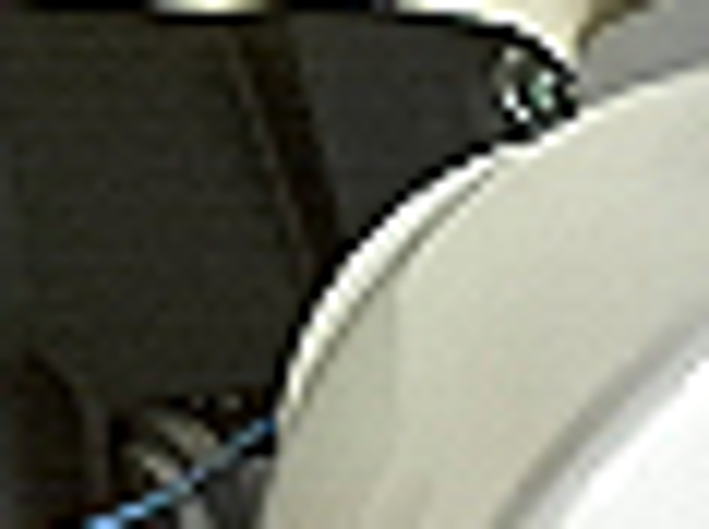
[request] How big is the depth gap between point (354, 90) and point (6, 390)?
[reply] 8.4 in
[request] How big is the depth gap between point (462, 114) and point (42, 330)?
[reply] 9.5 in
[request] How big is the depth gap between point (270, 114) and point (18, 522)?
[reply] 8.9 in
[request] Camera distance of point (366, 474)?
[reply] 7.6 in
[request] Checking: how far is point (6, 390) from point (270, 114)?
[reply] 10.6 in
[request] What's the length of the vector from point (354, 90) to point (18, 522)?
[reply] 13.3 in
